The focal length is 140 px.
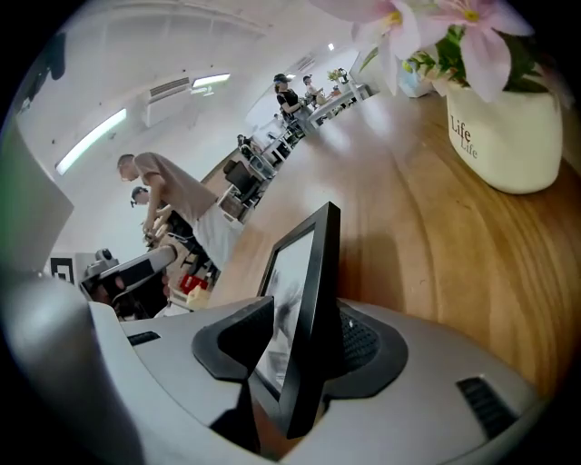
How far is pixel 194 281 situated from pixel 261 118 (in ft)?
16.83

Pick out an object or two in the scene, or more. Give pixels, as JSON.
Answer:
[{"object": "cream pot", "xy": [505, 136]}]

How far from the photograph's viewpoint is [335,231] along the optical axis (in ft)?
0.36

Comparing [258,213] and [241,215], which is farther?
[241,215]

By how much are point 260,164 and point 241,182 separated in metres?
1.49

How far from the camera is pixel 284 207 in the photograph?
282mm

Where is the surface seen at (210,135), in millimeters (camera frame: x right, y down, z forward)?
(-2402, -2610, 2947)

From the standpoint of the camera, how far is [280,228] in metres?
0.24

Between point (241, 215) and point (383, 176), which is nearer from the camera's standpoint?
point (383, 176)

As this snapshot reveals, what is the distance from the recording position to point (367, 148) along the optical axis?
0.21m

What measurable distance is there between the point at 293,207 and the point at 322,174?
0.09 metres

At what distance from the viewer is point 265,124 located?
4.02m

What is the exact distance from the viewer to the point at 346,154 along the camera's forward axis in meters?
0.25

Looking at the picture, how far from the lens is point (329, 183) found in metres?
0.22

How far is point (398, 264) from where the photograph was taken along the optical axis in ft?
0.29

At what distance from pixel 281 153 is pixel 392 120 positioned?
4.93m

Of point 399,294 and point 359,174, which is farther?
point 359,174

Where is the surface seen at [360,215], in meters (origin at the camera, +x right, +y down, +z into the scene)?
(0.070, -0.016, 0.142)
